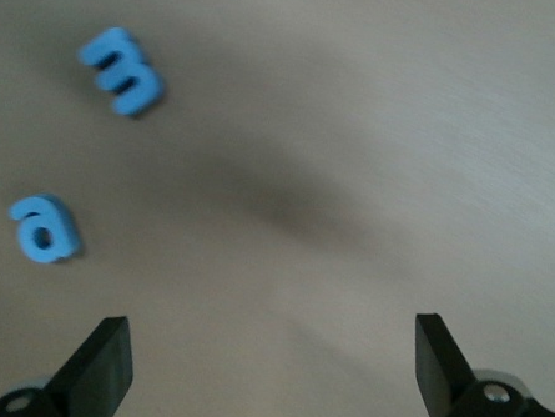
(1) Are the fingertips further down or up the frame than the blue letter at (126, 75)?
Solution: In the frame, the fingertips appear further down.
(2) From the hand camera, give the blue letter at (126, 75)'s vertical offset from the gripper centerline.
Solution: Aligning the fingers with the blue letter at (126, 75), as seen in the wrist camera, takes a vertical move of 85 millimetres up.
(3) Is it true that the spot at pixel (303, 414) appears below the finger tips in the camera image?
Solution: Yes.
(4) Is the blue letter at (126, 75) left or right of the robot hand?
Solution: Relative to the gripper, the blue letter at (126, 75) is on the left.
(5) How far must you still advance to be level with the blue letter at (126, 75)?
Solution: Along where the gripper points, the separation between its tips and the blue letter at (126, 75) is 67 millimetres.
